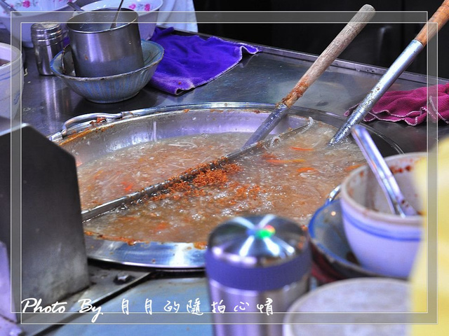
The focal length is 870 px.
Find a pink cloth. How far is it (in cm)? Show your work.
Position in the image: (410, 106)
Endpoints: (344, 114), (448, 101)
Size in pixels = sqrt((448 - 344)^2 + (114 - 101)^2) = 105 px
Real size: about 19.1 cm
Distance from the camera = focal length * real size / size in pixels = 870 * 19.1 / 105 = 158.3 cm
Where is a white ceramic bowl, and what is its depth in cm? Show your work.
Position in the image: (379, 222)
Endpoints: (383, 274), (386, 158)
Size in pixels = sqrt((386 - 383)^2 + (274 - 158)^2) = 116 px
Real size: about 13.0 cm
Distance from the camera = focal length * real size / size in pixels = 870 * 13.0 / 116 = 97.5 cm
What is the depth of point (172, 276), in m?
1.214
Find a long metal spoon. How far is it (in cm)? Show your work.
Position in the image: (314, 71)
Endpoints: (244, 147), (372, 7)
Size in pixels = sqrt((372 - 244)^2 + (147 - 7)^2) = 190 px
Real size: about 34.9 cm
Distance from the camera = focal length * real size / size in pixels = 870 * 34.9 / 190 = 159.8 cm
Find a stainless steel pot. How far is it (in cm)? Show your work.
Position in the image: (168, 127)
Endpoints: (78, 164), (372, 130)
Size in pixels = sqrt((372 - 78)^2 + (164 - 130)^2) = 296 px
Real size: about 56.2 cm
Distance from the camera = focal length * real size / size in pixels = 870 * 56.2 / 296 = 165.2 cm
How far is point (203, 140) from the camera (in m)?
1.648
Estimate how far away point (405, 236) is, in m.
0.950
